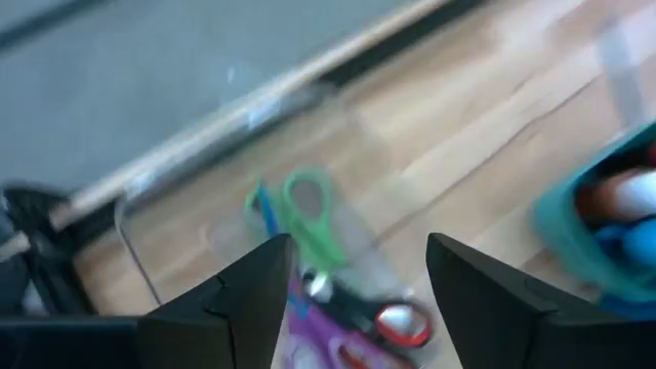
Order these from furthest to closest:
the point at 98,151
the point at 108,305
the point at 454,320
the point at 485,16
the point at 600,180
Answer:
the point at 98,151
the point at 485,16
the point at 108,305
the point at 600,180
the point at 454,320

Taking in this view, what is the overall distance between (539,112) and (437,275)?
30.4 centimetres

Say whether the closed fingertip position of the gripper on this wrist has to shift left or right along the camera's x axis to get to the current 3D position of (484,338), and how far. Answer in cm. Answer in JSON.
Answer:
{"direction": "right", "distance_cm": 2.5}

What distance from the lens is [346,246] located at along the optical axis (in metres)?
0.294

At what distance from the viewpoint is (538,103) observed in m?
0.327

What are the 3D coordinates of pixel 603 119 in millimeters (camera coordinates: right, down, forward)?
(272, -68, 327)

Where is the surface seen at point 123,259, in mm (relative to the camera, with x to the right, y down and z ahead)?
(-180, 63, 286)

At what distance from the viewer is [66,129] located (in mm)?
1172

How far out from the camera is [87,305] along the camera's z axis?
27.1 cm

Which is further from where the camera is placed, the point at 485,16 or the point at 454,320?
the point at 485,16

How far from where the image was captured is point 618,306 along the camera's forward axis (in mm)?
273

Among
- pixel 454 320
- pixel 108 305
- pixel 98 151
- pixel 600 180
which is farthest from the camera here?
pixel 98 151

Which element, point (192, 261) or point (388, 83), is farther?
point (388, 83)

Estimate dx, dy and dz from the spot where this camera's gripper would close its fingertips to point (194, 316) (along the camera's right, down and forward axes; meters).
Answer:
(-0.034, 0.003, -0.053)

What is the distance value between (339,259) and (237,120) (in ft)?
0.501

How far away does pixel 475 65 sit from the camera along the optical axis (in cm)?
33.1

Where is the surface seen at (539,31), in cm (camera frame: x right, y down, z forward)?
(21.7, -16.3, 34.1)

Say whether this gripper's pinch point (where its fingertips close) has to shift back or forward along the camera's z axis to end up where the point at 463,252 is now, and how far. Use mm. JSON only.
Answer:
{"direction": "back", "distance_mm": 21}

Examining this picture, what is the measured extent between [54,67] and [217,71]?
0.599 meters

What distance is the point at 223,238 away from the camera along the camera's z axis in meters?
0.291

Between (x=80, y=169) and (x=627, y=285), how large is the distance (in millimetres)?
1430

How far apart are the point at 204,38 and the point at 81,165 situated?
63.9 cm

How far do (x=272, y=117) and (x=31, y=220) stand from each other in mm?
208

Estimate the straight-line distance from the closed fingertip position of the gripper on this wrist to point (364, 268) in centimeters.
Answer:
19.0

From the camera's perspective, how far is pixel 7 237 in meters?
0.257

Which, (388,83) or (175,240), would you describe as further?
(388,83)

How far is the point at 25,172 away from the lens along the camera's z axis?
1.141 meters
